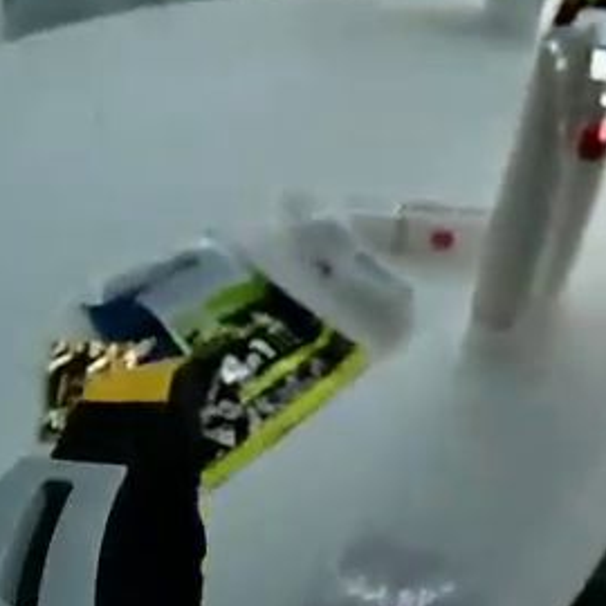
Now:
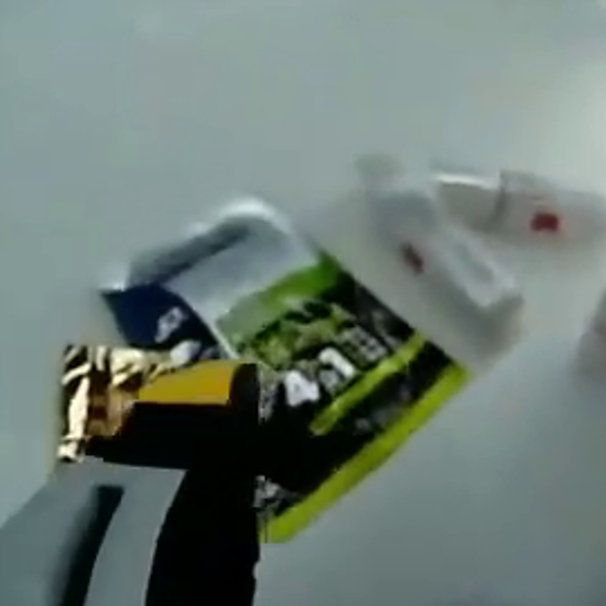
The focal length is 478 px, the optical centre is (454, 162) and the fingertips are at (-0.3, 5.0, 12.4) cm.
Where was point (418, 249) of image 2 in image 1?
[327, 260]
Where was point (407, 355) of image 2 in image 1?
[319, 342]
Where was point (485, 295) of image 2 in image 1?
[380, 291]
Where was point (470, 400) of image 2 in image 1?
[373, 375]
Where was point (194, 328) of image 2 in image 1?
[155, 328]
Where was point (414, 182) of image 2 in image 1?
[330, 214]
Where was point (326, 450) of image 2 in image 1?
[253, 412]
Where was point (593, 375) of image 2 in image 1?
[478, 352]
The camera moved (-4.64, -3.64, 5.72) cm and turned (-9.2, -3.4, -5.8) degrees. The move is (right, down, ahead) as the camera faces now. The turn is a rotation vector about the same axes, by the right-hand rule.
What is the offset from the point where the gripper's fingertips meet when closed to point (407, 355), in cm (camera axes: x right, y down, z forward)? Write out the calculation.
In image 1: (319, 342)
Lens distortion: large, but it mostly cancels out here
With the camera's turn undone = (319, 342) rotated by (9.2, 3.4, 5.8) degrees = (342, 245)
Parallax in y = 245 − 355 = -110 px
Pixels from centre = 245 − 162 = 83 px
Depth = (focal length × move down − pixels from centre × move ahead) / parallax = (478 × (-3.64) − 83 × 5.72) / (-110) = (-1739.92 − 474.76) / (-110) = -2214.68 / (-110) = 20.1 cm
Right of the camera ≈ -2.1 cm
Down from the camera ≈ 8.7 cm
From the fingertips = (right, down, depth) − fingertips = (-2.1, 8.7, 20.1) − (-0.3, 5.0, 12.4) = (-1.8, 3.7, 7.7) cm
Between the fingers? no
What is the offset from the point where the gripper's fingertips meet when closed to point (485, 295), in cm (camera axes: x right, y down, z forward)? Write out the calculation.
In image 1: (380, 291)
Lens distortion: small
With the camera's turn undone = (380, 291) rotated by (9.2, 3.4, 5.8) degrees = (402, 204)
Parallax in y = 204 − 295 = -91 px
Pixels from centre = 204 − 162 = 42 px
Depth = (focal length × move down − pixels from centre × move ahead) / parallax = (478 × (-3.64) − 42 × 5.72) / (-91) = (-1739.92 − 240.24) / (-91) = -1980.16 / (-91) = 21.8 cm
Right of the camera ≈ 1.5 cm
Down from the camera ≈ 6.2 cm
From the fingertips = (right, down, depth) − fingertips = (1.5, 6.2, 21.8) − (-0.3, 5.0, 12.4) = (1.8, 1.2, 9.4) cm
Between the fingers? no
